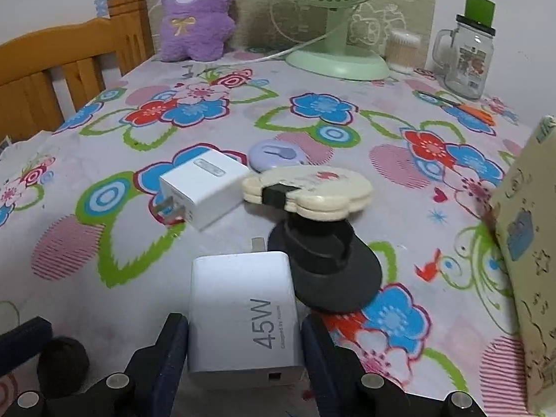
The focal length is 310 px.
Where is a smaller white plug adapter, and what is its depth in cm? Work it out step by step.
Position in the image: (204, 187)
Edge pixels: (171, 210), (241, 162)
Span in the image = √((241 − 171)² + (210 − 162)²) = 85 px
Real span ≈ 5.3 cm
Distance from the camera = focal length × real span ÷ span in the image = 310 × 5.3 ÷ 85 = 19.3 cm
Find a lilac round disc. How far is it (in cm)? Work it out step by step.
Position in the image: (277, 152)
Edge pixels: (247, 158), (301, 149)
Span in the image = √((301 − 247)² + (158 − 149)²) = 55 px
Real span ≈ 4.3 cm
Distance from the camera = focal length × real span ÷ span in the image = 310 × 4.3 ÷ 55 = 24.2 cm
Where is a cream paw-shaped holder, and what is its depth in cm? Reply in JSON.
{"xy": [307, 194], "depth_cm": 15.9}
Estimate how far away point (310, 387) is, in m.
0.124
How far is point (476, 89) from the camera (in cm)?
34.8
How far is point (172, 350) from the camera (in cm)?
9.5
